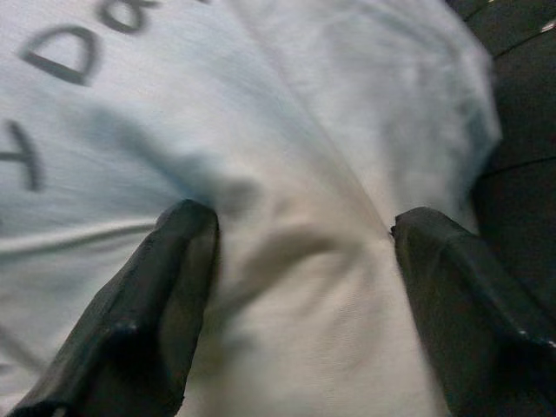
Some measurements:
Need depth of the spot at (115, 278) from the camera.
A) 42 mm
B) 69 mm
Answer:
B)
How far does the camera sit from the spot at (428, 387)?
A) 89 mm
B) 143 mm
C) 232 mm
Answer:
A)
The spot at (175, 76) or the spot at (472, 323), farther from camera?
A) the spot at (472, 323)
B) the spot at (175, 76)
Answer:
B)
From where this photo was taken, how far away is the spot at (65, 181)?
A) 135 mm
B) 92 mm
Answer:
B)
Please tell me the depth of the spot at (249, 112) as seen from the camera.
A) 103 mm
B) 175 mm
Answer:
A)
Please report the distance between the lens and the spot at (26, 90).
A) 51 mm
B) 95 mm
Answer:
B)
